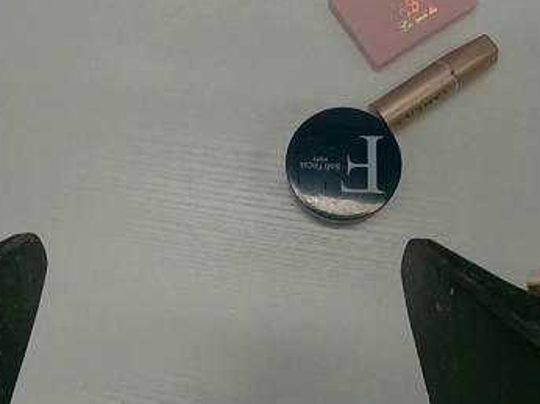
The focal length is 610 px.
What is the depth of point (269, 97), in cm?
36.6
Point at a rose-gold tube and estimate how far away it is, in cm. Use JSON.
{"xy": [472, 60], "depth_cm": 34.5}
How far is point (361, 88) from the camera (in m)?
0.363
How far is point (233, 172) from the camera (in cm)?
36.0
